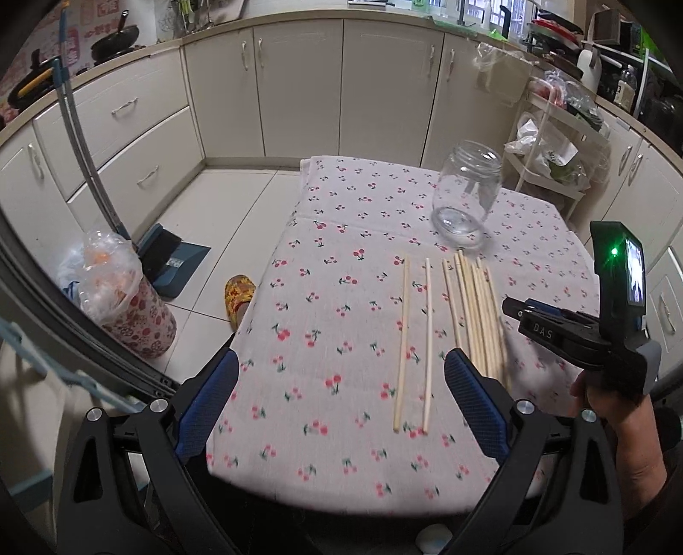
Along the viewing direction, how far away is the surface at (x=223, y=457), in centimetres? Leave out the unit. 16.3
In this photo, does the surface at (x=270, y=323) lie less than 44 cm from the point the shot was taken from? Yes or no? Yes
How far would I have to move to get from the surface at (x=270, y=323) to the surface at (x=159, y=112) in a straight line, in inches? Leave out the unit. 46.2
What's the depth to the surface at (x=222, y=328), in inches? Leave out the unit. 28.3
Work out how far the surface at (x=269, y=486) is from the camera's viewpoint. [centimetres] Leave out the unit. 15.3
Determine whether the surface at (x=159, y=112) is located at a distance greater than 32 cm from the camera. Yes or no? Yes
